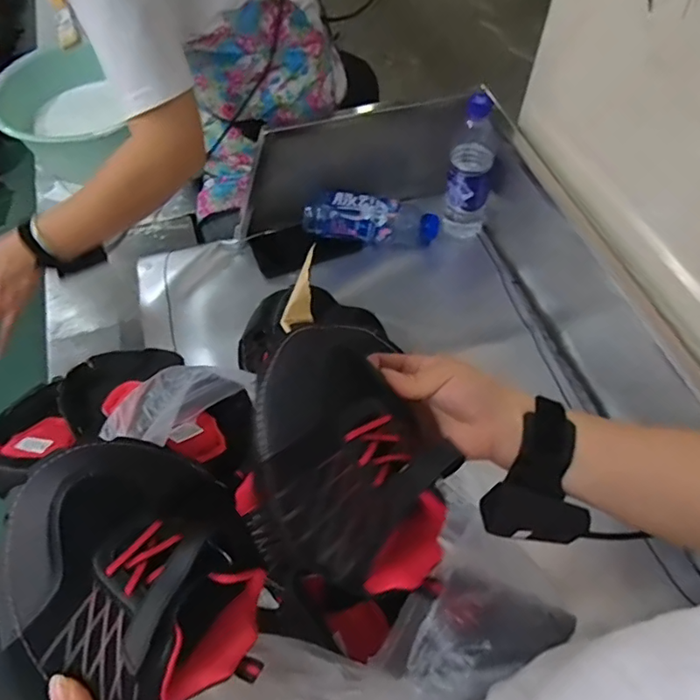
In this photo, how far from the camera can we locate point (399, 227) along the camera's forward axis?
2.758 feet

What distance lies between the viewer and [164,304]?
804mm

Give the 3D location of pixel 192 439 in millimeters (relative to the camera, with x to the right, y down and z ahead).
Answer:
(-177, 101, 605)

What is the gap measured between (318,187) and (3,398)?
0.561m

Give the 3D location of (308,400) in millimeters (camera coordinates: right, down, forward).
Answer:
(-25, 31, 330)

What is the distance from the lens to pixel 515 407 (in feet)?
1.282

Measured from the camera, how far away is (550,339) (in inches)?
30.12

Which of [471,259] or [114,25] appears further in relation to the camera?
[471,259]

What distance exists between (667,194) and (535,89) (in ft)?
0.788

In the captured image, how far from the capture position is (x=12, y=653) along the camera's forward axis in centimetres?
29.8

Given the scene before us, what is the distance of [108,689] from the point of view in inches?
11.46

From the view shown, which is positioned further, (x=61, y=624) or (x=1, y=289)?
(x=1, y=289)

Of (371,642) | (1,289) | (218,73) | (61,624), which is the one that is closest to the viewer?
(61,624)

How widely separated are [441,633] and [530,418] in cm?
17.5

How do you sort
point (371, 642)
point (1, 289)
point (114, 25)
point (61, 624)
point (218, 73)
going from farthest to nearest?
point (218, 73)
point (1, 289)
point (114, 25)
point (371, 642)
point (61, 624)

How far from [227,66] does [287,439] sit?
0.613 meters

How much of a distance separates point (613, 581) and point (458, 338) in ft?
1.183

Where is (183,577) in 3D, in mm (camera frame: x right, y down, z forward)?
(-96, 131, 311)

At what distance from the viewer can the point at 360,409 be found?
1.131 ft

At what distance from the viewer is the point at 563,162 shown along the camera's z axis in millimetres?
655

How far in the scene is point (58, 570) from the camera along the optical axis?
0.312m

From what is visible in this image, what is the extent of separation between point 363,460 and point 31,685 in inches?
8.65

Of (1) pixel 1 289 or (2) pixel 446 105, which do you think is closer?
(1) pixel 1 289
